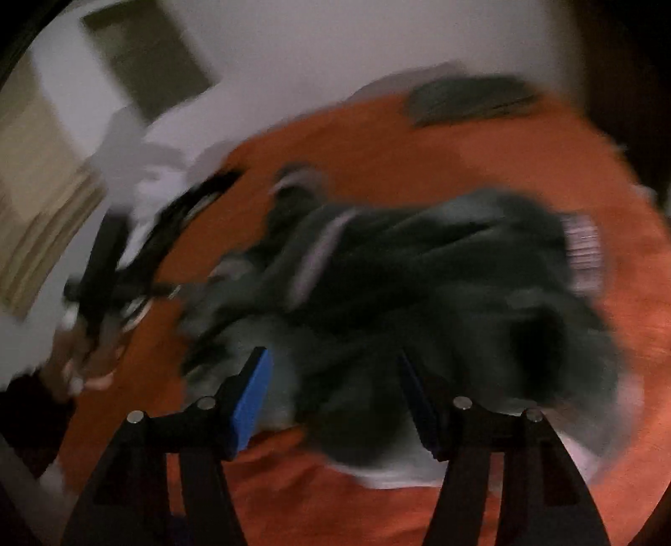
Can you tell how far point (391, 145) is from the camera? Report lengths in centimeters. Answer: 54.6
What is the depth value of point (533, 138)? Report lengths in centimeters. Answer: 36.9
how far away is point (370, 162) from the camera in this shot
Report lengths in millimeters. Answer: 533
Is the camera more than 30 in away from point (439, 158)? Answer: no
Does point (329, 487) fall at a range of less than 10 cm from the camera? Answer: no
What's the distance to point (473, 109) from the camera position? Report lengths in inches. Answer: 17.6
